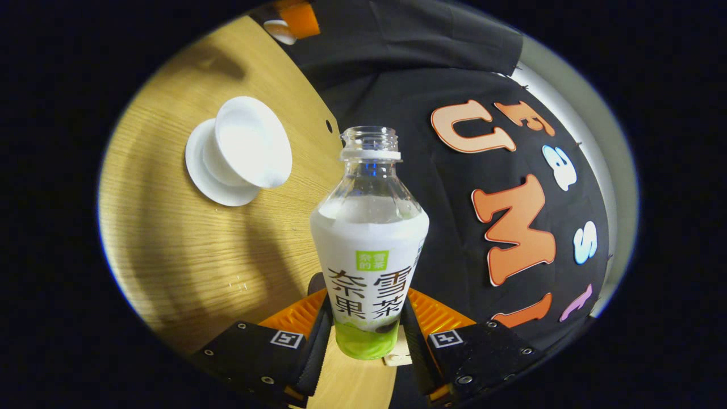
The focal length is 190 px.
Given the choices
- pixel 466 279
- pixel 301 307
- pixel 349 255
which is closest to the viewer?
pixel 349 255

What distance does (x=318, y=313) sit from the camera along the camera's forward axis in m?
0.092

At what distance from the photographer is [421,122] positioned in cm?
58.5

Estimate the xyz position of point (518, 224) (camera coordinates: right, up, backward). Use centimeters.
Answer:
(51.8, -6.0, -44.9)

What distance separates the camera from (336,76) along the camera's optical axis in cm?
59.6

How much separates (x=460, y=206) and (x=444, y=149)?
0.232 meters

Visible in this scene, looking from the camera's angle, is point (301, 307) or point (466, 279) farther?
point (466, 279)

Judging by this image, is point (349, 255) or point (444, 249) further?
point (444, 249)

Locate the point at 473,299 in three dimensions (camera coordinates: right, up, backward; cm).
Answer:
(34.9, -33.0, -43.8)

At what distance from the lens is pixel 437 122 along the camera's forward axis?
0.579 meters

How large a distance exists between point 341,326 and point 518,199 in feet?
2.213

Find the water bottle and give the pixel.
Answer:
[369, 239]

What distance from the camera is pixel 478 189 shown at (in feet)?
1.660

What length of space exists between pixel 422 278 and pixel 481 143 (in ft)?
1.882

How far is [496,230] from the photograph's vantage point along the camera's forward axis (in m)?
0.466

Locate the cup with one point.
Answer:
[249, 142]

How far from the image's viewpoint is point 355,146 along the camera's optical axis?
0.077 m

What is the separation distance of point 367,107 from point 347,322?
0.729 meters

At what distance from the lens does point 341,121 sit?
2.005 feet
